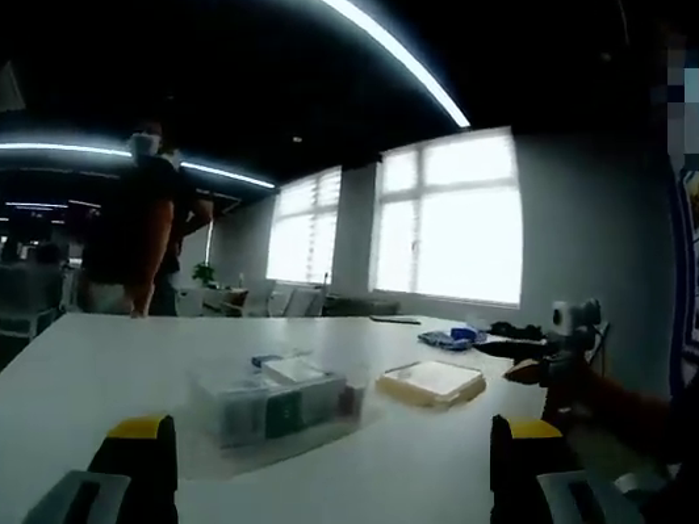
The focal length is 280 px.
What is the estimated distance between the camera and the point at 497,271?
2.402 metres

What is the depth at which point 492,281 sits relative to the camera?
7.909 ft

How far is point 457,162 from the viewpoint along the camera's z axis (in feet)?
9.253

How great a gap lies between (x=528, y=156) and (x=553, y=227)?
2.523ft

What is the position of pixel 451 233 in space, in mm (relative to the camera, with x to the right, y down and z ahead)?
(1058, -315, 2757)

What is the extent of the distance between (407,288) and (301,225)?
2.038 metres

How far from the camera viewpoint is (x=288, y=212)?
4516mm

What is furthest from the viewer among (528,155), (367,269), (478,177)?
(367,269)

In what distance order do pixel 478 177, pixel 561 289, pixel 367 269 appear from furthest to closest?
pixel 367 269 > pixel 478 177 > pixel 561 289

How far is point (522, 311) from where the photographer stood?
6.839 feet

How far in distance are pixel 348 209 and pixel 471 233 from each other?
1707 mm

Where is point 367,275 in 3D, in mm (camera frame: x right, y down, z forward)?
(213, 158, 3347)

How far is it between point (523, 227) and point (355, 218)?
2100 millimetres

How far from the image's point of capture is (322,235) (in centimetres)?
392.6

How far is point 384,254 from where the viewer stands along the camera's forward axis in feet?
10.693

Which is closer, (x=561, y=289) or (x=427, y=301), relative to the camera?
(x=561, y=289)

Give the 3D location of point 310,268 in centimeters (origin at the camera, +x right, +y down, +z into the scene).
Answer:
(-55.4, 9.2, 395.2)

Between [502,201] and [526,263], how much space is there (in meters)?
0.698

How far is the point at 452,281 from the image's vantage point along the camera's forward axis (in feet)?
8.704

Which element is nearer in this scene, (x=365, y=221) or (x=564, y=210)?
(x=564, y=210)

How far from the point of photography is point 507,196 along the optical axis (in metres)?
2.444

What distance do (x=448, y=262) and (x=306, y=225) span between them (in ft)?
7.382

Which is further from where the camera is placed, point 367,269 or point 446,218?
point 367,269
